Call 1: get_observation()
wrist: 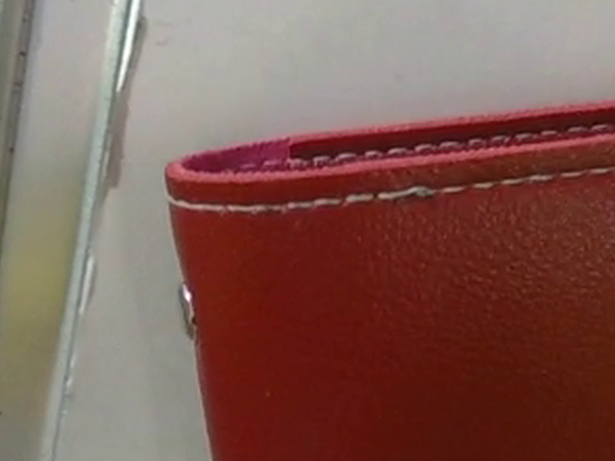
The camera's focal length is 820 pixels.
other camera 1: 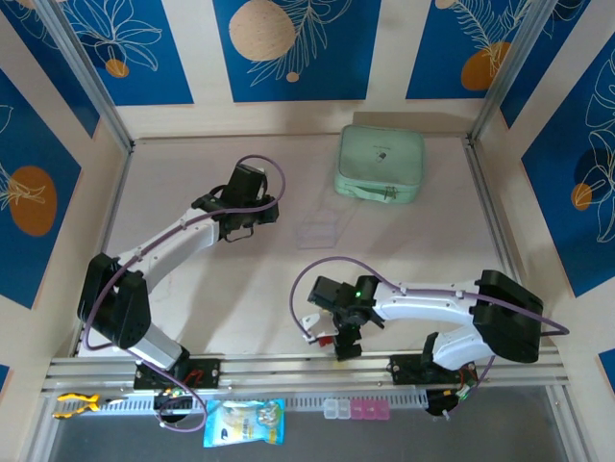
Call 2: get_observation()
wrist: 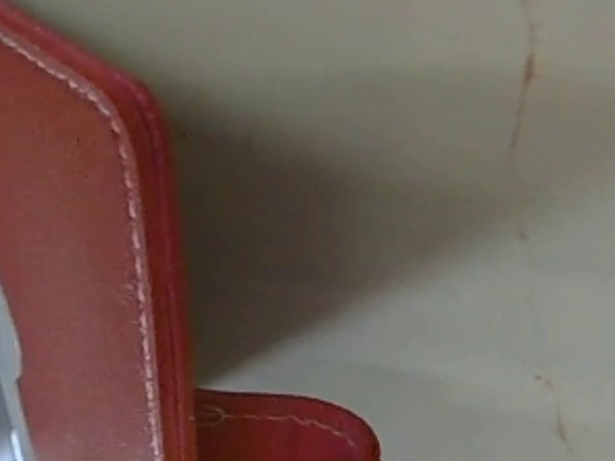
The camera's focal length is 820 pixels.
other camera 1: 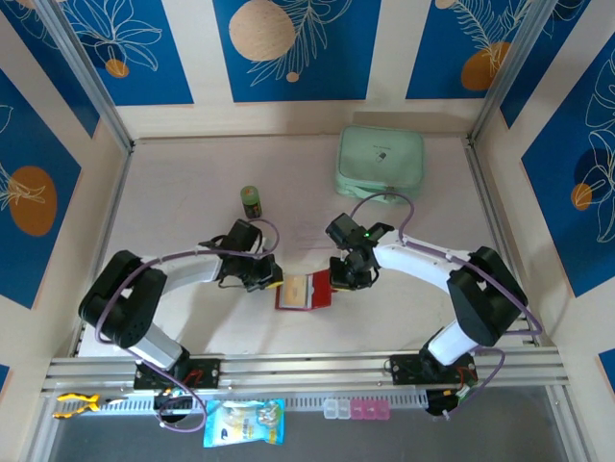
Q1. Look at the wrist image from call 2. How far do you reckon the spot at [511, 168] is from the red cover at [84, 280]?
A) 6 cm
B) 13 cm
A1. A) 6 cm

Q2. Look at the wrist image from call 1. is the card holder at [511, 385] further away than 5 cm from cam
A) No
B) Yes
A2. B) Yes

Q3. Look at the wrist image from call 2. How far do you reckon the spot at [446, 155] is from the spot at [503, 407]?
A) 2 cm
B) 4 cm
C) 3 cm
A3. B) 4 cm

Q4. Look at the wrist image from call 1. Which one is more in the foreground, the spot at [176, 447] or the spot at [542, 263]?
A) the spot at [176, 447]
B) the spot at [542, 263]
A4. B) the spot at [542, 263]

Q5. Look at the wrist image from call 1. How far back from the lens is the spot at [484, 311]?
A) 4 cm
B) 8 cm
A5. B) 8 cm

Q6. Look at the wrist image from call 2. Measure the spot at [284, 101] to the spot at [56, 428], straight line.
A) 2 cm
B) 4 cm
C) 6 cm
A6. C) 6 cm

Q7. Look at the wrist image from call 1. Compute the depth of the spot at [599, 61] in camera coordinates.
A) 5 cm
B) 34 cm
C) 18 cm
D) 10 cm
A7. D) 10 cm

